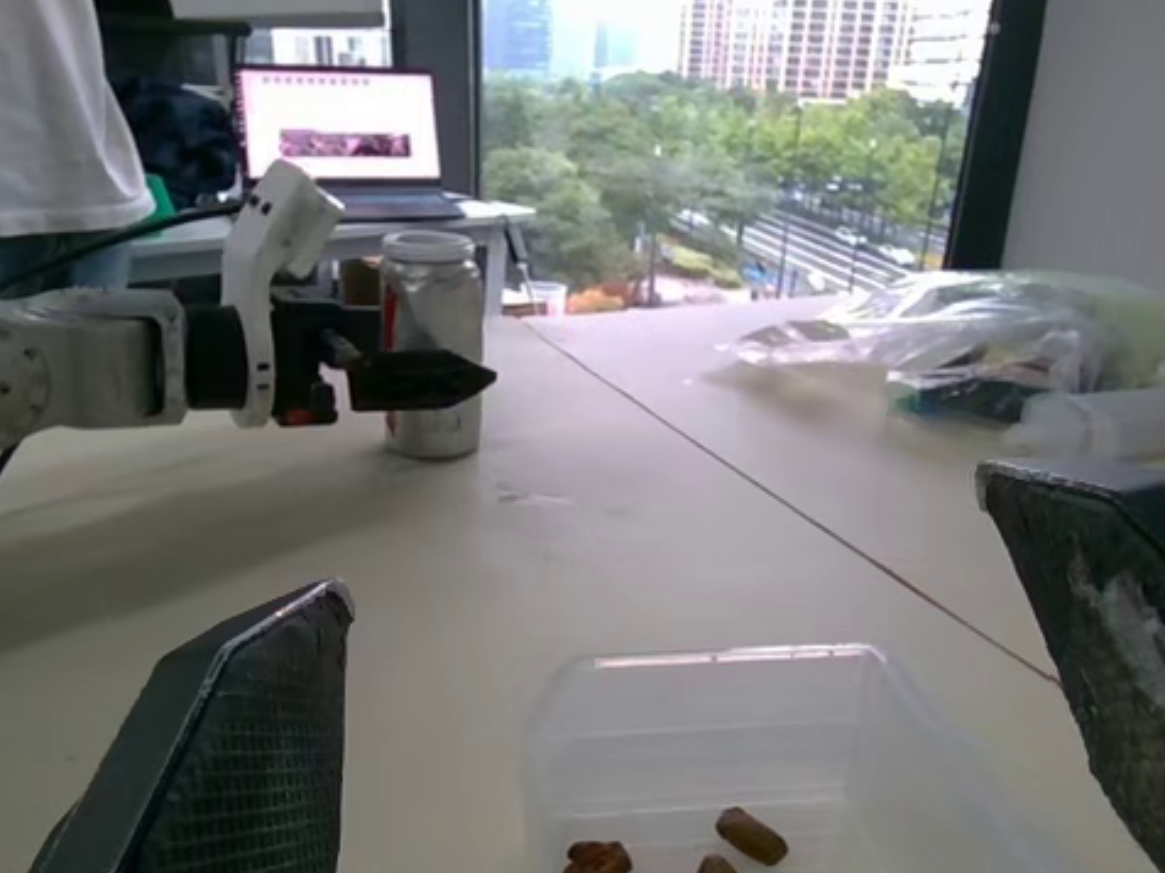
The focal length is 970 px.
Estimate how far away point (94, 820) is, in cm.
6.3
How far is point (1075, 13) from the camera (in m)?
0.758
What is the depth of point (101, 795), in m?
0.065
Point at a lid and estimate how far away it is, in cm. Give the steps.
Pixel: (409, 245)
Opposite edges: (383, 246), (473, 246)
Size in the image = 473 - 383 = 90 px
True size ≈ 4.5 cm
Distance = focal length * true size / size in the image = 970 * 4.5 / 90 = 48.5 cm
